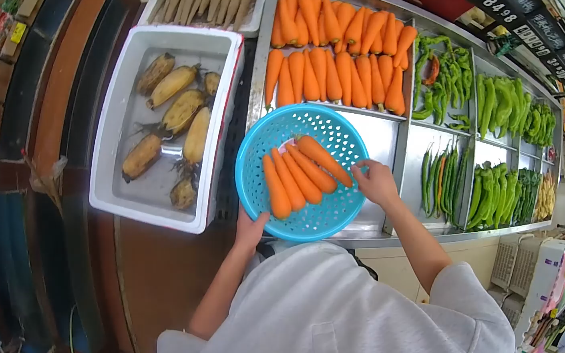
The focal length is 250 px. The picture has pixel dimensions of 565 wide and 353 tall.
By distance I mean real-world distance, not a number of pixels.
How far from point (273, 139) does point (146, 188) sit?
1.263 ft

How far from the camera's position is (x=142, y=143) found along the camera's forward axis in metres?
0.588

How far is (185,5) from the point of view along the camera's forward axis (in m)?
0.618

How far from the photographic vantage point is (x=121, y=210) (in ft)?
1.649

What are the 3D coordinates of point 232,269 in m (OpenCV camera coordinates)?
(-0.105, 0.193, 0.479)

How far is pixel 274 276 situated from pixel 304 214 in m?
0.265

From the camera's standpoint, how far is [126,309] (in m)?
1.328

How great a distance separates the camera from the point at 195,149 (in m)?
0.603

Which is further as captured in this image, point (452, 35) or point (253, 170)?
point (452, 35)

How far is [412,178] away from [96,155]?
98.5cm

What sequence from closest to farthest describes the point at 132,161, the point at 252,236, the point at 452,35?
the point at 252,236 → the point at 132,161 → the point at 452,35

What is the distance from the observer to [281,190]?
60.2 centimetres

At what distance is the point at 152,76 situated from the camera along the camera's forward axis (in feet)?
1.955

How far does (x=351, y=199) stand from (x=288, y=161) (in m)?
0.190

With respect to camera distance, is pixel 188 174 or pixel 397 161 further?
pixel 397 161

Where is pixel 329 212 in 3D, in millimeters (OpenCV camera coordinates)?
(123, 95, 636)

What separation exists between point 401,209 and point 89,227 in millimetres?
1697

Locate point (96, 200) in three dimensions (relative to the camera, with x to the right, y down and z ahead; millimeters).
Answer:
(-477, 63, 495)

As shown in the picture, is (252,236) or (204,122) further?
(204,122)

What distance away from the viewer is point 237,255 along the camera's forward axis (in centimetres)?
49.3

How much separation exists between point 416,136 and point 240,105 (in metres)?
0.634

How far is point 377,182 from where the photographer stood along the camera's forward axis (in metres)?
0.481

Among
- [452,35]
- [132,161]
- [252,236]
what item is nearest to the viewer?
[252,236]
